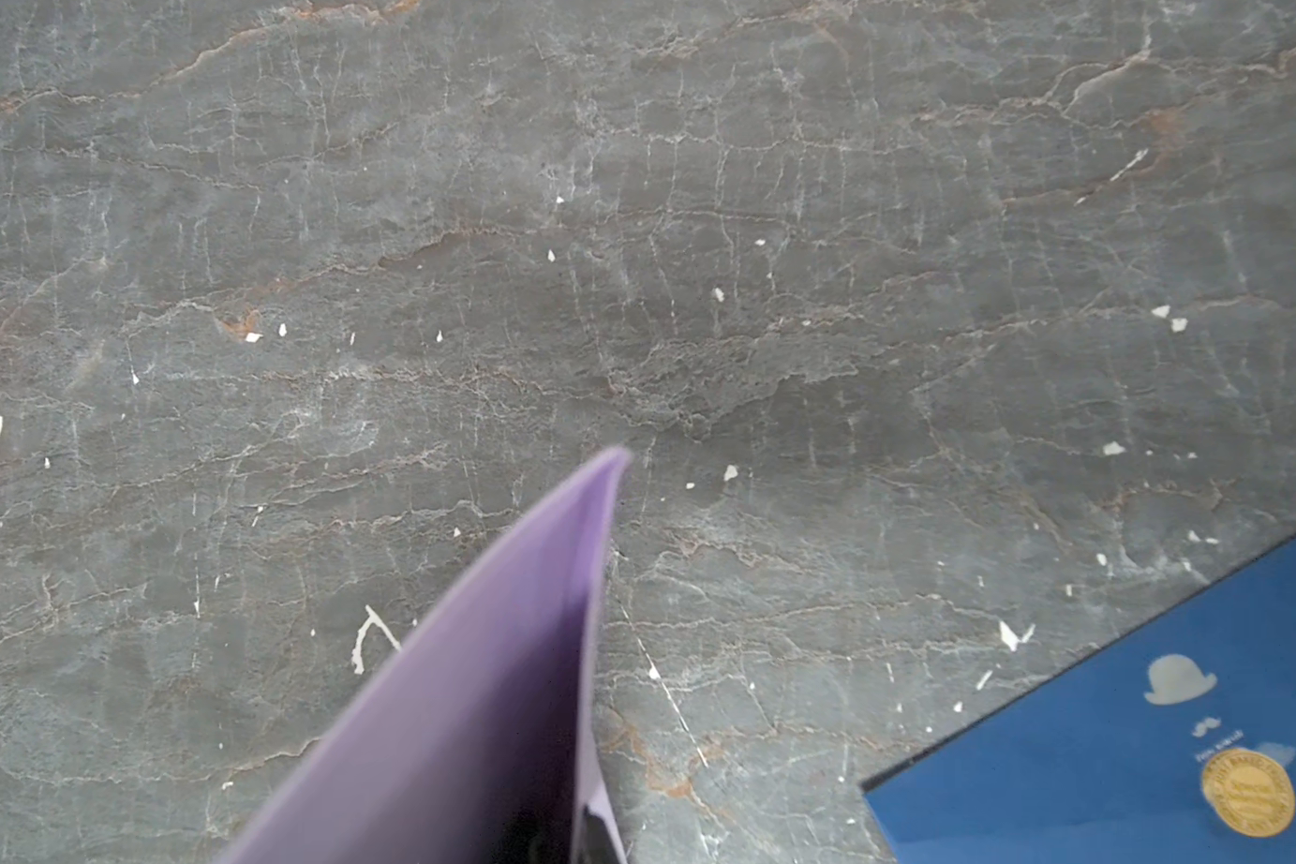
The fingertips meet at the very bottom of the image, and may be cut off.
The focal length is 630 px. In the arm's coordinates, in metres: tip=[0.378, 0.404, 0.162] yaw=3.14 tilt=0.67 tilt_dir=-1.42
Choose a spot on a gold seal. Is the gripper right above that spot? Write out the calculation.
Gold seal: at (1250, 795)
Where the gripper would land: (572, 841)
Offset right in the picture: about 0.209 m
Offset up in the picture: about -0.022 m, after correcting for the viewing angle (in raw pixels, the point is above the landing spot)
Picture right, in the arm's axes = (cos(yaw), sin(yaw)) = (cos(3.14), sin(3.14)) = (-1.000, 0.002)
Picture up, in the arm's axes = (-sin(yaw), cos(yaw)) = (-0.002, -1.000)
Move = offset right * picture right + offset up * picture up = 0.209 * (-1.000, 0.002) + (-0.022) * (-0.002, -1.000) = (-0.209, 0.022) m
Goal = tip + move = (0.378, 0.404) + (-0.209, 0.022) = (0.169, 0.426) m
Distance to move = sqrt((-0.209)^2 + 0.022^2) = 0.210 m
Lined up (within 0.02 m)? 0.210 >= 0.02, so no
